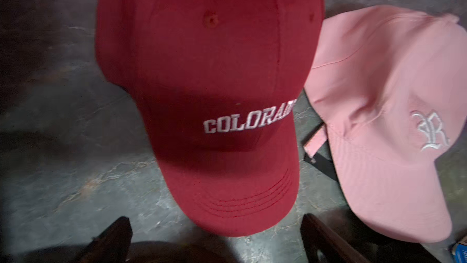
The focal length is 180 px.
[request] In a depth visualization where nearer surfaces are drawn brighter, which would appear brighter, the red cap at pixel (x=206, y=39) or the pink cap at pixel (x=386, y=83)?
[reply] The red cap.
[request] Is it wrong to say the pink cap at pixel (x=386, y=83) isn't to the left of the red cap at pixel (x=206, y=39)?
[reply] No.
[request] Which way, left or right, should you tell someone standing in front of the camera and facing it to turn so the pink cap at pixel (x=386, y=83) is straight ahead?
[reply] Left.
